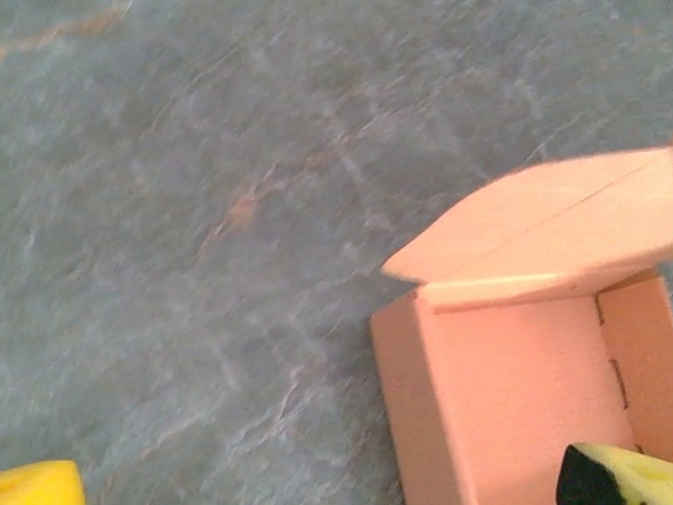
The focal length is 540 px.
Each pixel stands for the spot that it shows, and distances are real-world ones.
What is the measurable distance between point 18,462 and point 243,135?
154 millimetres

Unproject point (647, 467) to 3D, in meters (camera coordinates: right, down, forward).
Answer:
(0.045, 0.031, 0.079)

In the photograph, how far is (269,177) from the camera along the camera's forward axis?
0.792 feet

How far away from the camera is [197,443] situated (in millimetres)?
192

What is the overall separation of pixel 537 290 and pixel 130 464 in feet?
0.631

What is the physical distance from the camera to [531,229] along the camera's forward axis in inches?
6.89

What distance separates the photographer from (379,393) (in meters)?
0.232

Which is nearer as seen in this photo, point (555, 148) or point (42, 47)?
point (42, 47)

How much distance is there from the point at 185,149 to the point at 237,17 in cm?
8.0

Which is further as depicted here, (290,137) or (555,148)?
(555,148)

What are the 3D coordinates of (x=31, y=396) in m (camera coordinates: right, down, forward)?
(-0.102, 0.048, 0.174)

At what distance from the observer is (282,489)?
0.657 ft

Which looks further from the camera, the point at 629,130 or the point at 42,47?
the point at 629,130

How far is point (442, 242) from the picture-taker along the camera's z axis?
6.74 inches

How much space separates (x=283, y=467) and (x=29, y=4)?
211 millimetres

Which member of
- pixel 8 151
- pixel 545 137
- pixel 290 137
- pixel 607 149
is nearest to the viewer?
pixel 8 151

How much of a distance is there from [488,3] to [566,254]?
21.4 centimetres

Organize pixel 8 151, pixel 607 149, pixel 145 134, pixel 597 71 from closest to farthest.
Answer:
pixel 8 151
pixel 145 134
pixel 607 149
pixel 597 71

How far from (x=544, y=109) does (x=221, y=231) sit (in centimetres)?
22.8

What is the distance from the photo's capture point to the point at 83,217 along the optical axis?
0.200 m

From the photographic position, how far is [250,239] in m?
0.227

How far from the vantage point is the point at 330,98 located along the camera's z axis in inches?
10.69

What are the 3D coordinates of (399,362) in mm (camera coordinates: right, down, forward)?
(25, 44, 217)
